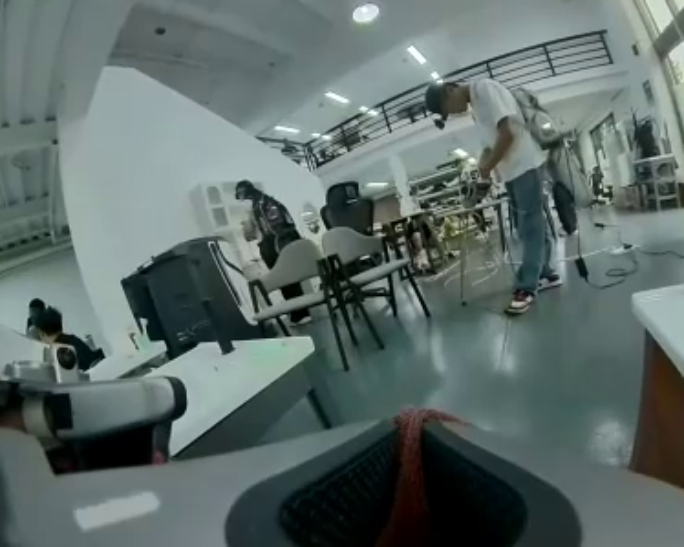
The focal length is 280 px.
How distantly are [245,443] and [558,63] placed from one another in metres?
7.429

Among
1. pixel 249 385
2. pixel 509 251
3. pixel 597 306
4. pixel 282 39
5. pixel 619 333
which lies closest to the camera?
pixel 249 385

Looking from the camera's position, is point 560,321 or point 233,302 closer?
point 560,321

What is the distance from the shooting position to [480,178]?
1.387 metres

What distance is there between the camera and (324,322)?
2.678 meters

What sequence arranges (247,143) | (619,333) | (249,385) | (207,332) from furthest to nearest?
(247,143), (207,332), (619,333), (249,385)

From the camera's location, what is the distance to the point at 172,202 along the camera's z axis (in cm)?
312.3

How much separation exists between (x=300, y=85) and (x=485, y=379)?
306.15 inches

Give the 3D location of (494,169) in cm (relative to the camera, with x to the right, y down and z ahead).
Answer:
(88.1, -64.2, 141.0)

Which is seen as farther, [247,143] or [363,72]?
[363,72]

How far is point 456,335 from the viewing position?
1.439 m

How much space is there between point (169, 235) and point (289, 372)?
120.78 inches

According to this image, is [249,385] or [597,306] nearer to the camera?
[249,385]

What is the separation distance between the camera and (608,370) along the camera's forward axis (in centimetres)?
65.7

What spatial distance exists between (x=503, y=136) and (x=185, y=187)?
3494 millimetres

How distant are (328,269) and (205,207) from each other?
2.443 m

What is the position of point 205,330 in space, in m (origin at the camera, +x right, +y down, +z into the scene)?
(-1.042, 0.415, 2.055)

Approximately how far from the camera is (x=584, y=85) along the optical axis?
3474 millimetres

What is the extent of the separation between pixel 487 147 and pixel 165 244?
3.226m

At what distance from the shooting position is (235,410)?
0.523 meters

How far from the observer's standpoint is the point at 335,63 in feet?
19.413

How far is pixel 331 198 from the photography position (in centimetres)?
232.4

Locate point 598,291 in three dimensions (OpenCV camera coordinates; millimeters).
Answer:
(1520, 103, 1184)
